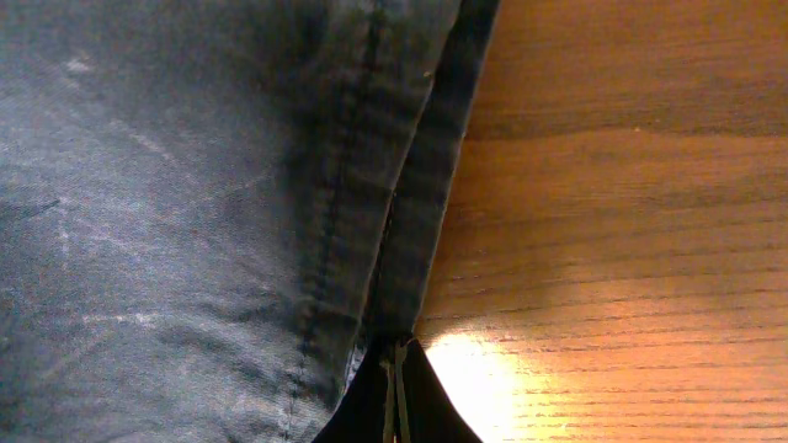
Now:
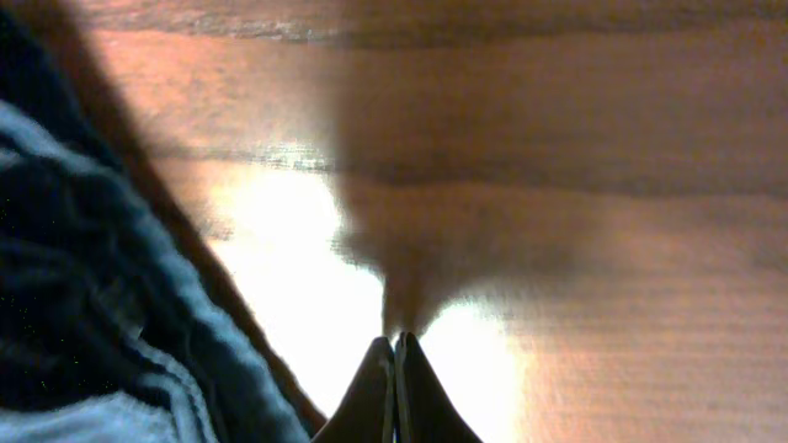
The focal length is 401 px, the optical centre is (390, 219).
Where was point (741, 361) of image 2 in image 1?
[660, 313]
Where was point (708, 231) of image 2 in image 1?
[594, 172]
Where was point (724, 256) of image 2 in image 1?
[616, 198]
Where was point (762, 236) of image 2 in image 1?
[648, 173]
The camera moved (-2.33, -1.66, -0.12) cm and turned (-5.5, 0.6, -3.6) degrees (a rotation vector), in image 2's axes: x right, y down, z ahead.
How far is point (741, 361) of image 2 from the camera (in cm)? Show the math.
Same point in image 1: (660, 313)
Lens distortion: small
Corrected for the turn = (660, 313) rotated by (5.5, -0.6, 3.6) degrees = (644, 289)
Disparity in x = 644 - 741 = -97 px
Pixels from centre = 644 - 390 = 254 px
Depth = (focal length * move right - pixels from centre * move ahead) / disparity = (401 * (-2.33) - 254 * (-0.12)) / (-97) = (-934.33 - (-30.48)) / (-97) = -903.85 / (-97) = 9.3 cm
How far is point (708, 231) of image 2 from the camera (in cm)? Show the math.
Same point in image 1: (594, 172)
Lens distortion: small
Corrected for the turn = (594, 172) rotated by (5.5, -0.6, 3.6) degrees = (595, 146)
Disparity in x = 595 - 708 = -113 px
Pixels from centre = 595 - 390 = 205 px
Depth = (focal length * move right - pixels from centre * move ahead) / disparity = (401 * (-2.33) - 205 * (-0.12)) / (-113) = (-934.33 - (-24.6)) / (-113) = -909.73 / (-113) = 8.1 cm
